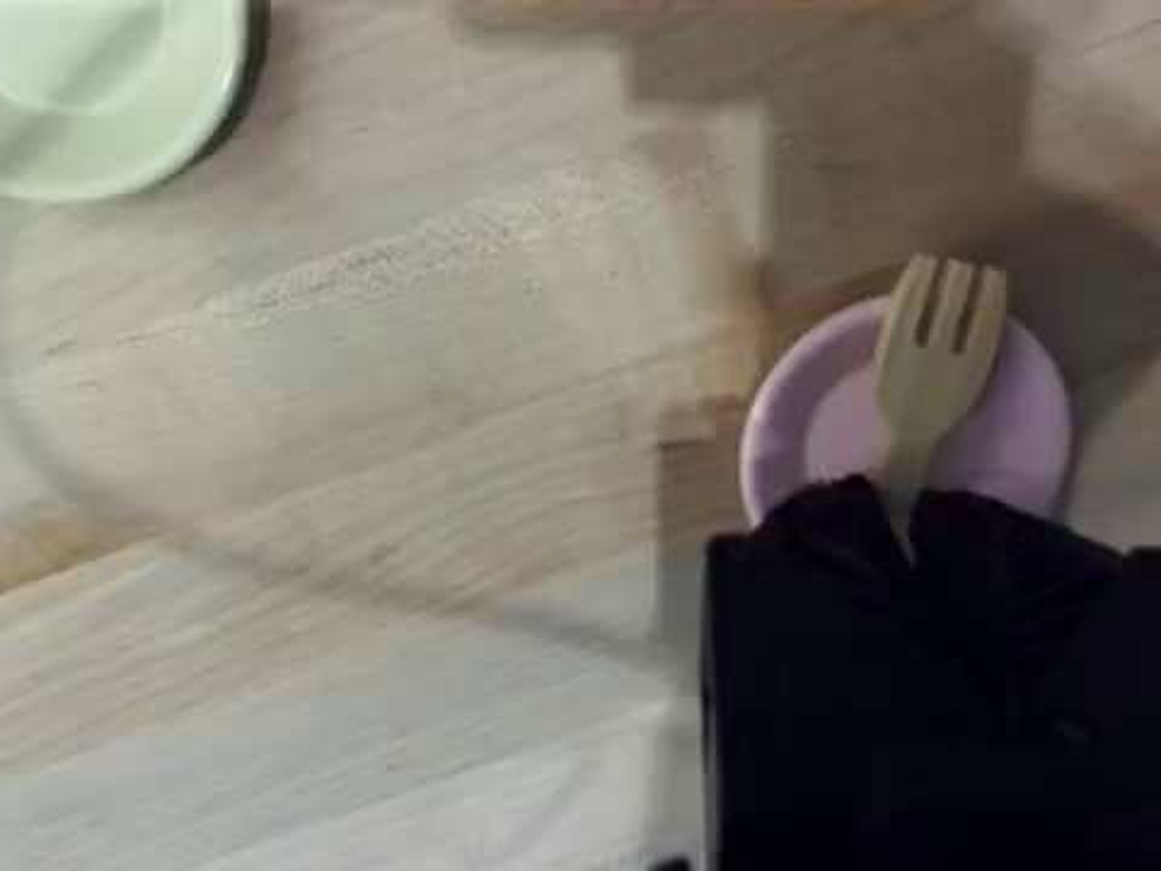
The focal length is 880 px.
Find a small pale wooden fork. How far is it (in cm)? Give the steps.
Pixel: (942, 335)
Edges: (898, 503), (959, 262)
Apparent size = √((959 - 898)² + (503 - 262)²) = 249 px
Real size ≈ 5.6 cm
Distance from the camera = focal length · real size / apparent size = 880 · 5.6 / 249 = 19.8 cm
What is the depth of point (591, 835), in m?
0.252
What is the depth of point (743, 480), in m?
0.209
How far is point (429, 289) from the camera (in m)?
0.197
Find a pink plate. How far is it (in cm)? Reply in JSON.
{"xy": [811, 439], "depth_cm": 20.9}
